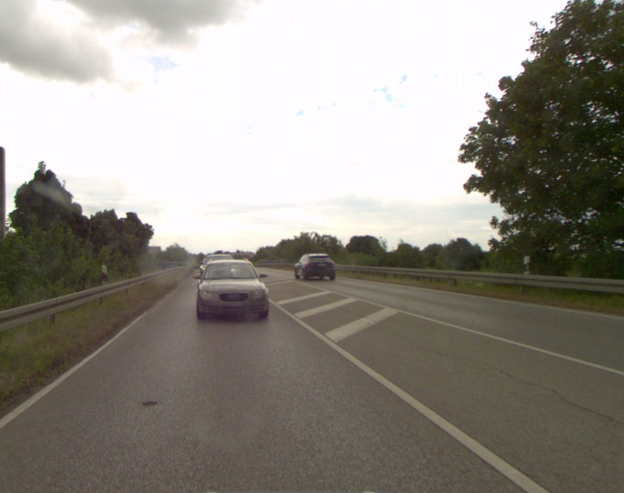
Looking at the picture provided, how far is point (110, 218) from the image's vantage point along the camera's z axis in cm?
4698

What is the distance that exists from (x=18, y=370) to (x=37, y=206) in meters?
22.0

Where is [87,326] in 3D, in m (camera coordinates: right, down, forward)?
(-4.94, 1.77, 9.57)

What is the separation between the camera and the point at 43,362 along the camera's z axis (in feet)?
19.4

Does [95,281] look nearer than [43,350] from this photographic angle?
No

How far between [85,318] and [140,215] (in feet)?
160

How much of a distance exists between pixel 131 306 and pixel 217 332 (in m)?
4.63

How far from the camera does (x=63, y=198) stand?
2480 cm

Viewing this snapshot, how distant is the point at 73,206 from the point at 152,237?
30319 mm

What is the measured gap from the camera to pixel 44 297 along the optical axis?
1418 cm

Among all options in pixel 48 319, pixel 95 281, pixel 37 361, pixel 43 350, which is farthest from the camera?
pixel 95 281

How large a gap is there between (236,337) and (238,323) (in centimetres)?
191

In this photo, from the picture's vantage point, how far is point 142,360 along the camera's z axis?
23.0 feet

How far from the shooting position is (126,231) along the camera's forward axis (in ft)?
156

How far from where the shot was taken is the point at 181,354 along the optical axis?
7.55 metres

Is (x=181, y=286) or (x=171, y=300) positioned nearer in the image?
(x=171, y=300)

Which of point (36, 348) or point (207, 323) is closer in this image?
point (36, 348)

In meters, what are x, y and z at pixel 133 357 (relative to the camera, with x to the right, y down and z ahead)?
(-2.91, 1.83, 7.20)

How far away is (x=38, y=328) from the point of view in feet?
26.4

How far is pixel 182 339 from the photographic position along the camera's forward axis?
896cm

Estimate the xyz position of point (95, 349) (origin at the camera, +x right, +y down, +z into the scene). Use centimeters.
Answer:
(-381, 183, 769)

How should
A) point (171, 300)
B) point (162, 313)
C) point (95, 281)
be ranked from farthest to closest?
point (95, 281) > point (171, 300) > point (162, 313)

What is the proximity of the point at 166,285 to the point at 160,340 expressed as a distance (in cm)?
1395
